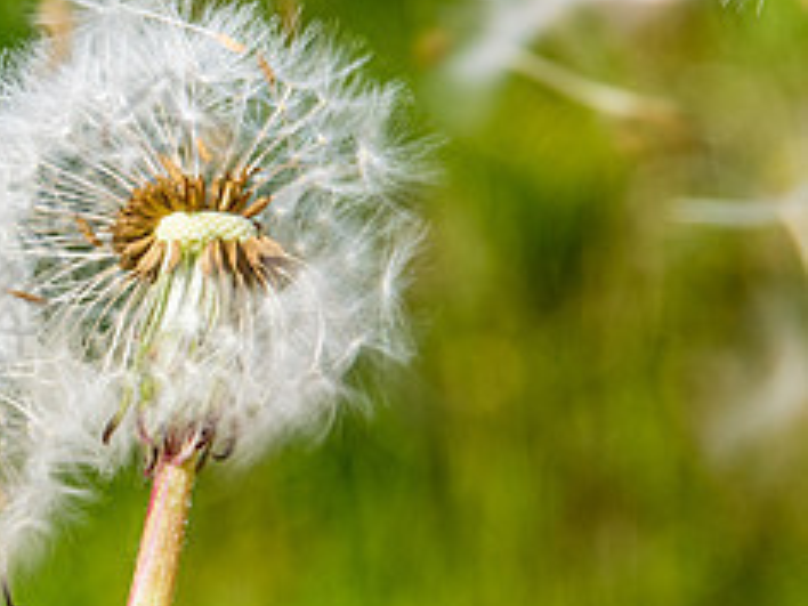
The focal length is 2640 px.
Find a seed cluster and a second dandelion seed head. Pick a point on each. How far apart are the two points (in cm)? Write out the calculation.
Seed cluster: at (196, 227), depth ~ 22.8 cm
Second dandelion seed head: at (203, 210), depth ~ 23.0 cm
Gap across the image ~ 0.2 cm
Depth gap = 23.0 - 22.8 = 0.2 cm
Straight-line distance = sqrt(gap across the image**2 + depth gap**2) = sqrt(0.2**2 + 0.2**2) = 0.3 cm
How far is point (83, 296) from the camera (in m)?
0.23
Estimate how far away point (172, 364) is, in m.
0.22
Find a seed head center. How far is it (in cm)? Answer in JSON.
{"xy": [203, 231], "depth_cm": 22.8}
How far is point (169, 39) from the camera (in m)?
0.24
